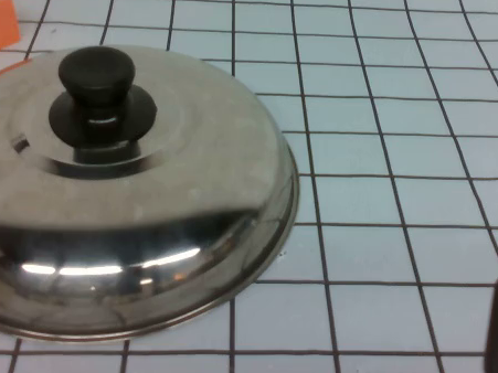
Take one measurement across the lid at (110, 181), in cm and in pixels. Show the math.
Real span ≈ 14.6 cm
Edge pixels: (110, 46), (110, 338)
Span in the image = 338 - 46 = 292 px
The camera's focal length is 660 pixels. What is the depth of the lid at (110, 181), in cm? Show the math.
Distance from the camera = focal length * real span / span in the image = 660 * 14.6 / 292 = 33.0 cm
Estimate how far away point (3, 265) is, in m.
0.30
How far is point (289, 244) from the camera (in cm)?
36.7
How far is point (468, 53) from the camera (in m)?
0.53
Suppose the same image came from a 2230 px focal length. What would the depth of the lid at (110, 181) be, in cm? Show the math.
Distance from the camera = focal length * real span / span in the image = 2230 * 14.6 / 292 = 111.5 cm
